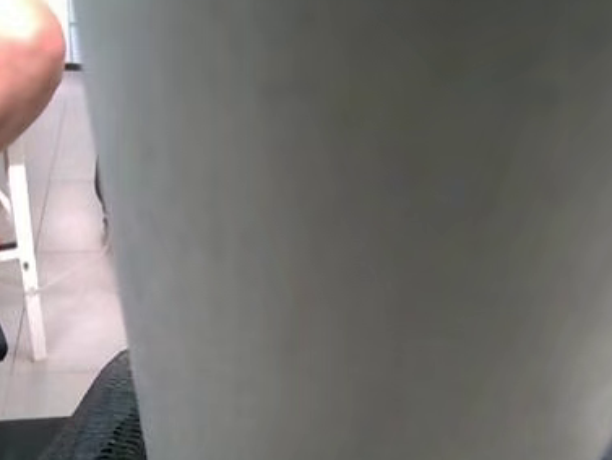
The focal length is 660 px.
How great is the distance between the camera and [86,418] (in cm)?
6.8

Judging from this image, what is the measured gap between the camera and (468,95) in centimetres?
4.4

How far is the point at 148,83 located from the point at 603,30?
0.030m

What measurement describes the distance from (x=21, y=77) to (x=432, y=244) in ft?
3.615

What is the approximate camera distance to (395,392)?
53 millimetres

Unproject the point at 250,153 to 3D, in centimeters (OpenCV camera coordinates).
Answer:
(-0.4, -0.5, 4.7)

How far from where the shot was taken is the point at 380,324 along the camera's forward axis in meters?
0.051

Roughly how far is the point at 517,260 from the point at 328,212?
0.014 meters

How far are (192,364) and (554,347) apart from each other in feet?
0.096

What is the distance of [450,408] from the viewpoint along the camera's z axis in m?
0.055

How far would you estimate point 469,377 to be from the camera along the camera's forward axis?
53mm

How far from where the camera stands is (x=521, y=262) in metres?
0.049

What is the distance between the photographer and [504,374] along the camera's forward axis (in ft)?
0.176

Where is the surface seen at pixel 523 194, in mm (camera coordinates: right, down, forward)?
(15, -2, 47)

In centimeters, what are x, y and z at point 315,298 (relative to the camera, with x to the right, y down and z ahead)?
(0.1, 0.5, 5.1)

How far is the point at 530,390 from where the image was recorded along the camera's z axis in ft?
0.180
